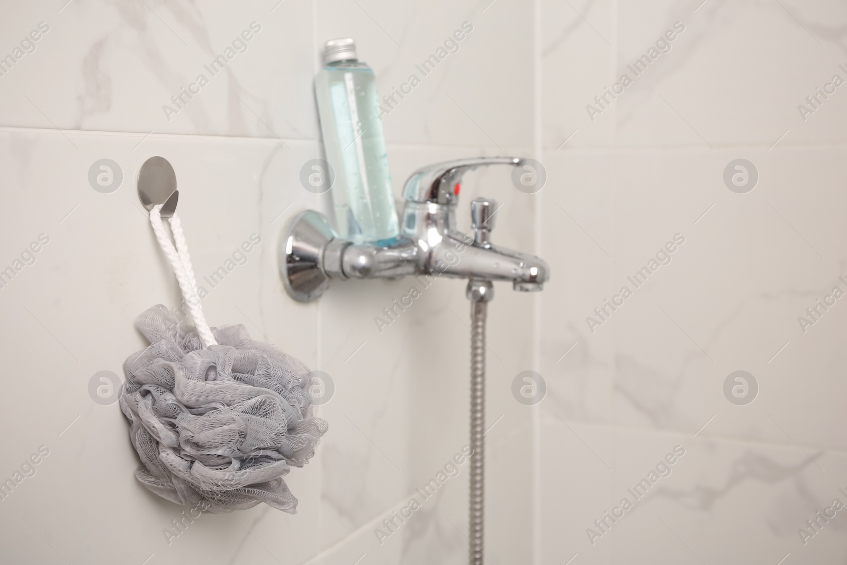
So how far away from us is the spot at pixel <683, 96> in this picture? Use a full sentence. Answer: The z-distance from the camera to the spot at pixel <683, 96> is 105 centimeters.
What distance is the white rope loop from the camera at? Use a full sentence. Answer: Measured from the camera, the white rope loop is 66 centimeters away.
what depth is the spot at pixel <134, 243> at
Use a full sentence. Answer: The camera sees the spot at pixel <134, 243> at a depth of 64 centimeters.
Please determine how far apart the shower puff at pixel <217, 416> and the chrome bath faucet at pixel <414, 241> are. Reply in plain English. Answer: Straight-line distance, the shower puff at pixel <217, 416> to the chrome bath faucet at pixel <414, 241>: 27 centimeters.
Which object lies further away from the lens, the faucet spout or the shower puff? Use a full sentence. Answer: Of the faucet spout and the shower puff, the one with the larger depth is the faucet spout.
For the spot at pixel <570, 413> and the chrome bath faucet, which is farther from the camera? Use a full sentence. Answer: Of the spot at pixel <570, 413> and the chrome bath faucet, the more distant from the viewpoint is the spot at pixel <570, 413>.
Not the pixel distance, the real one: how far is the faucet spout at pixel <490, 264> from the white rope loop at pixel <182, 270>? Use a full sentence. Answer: The faucet spout at pixel <490, 264> and the white rope loop at pixel <182, 270> sit about 27 centimeters from each other.
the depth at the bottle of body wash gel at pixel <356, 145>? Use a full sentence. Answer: The bottle of body wash gel at pixel <356, 145> sits 76 centimeters from the camera.
